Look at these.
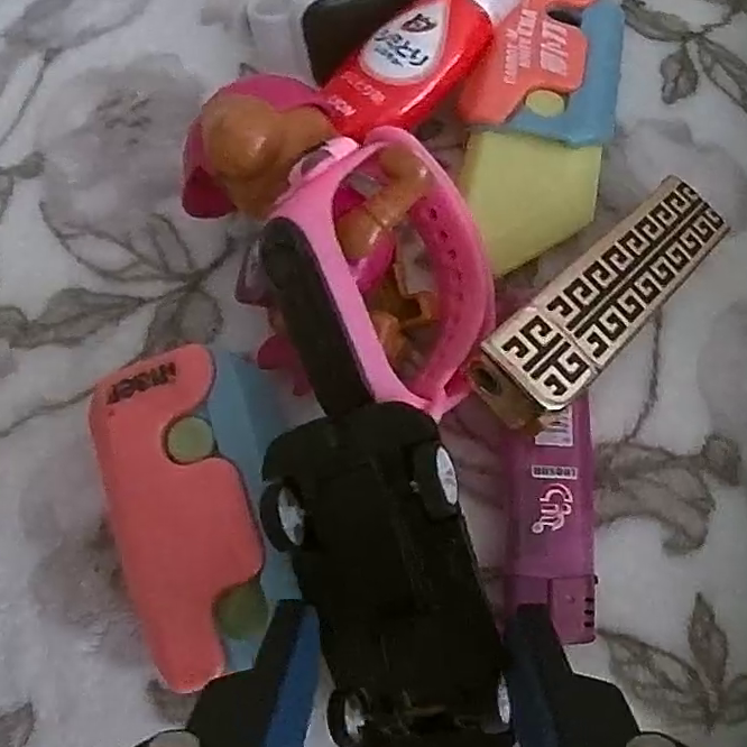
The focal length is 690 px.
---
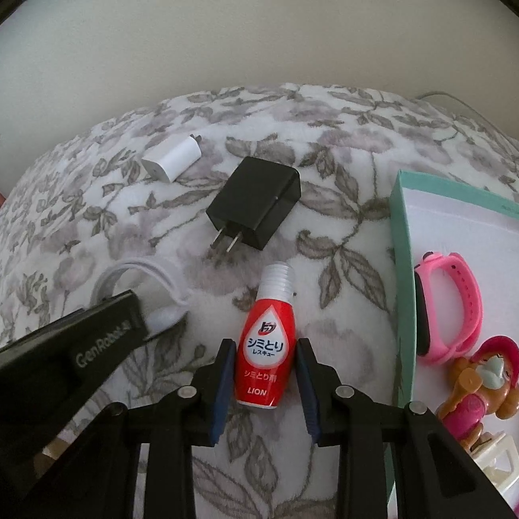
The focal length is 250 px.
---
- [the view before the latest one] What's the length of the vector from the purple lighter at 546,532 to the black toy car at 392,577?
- roughly 37 millimeters
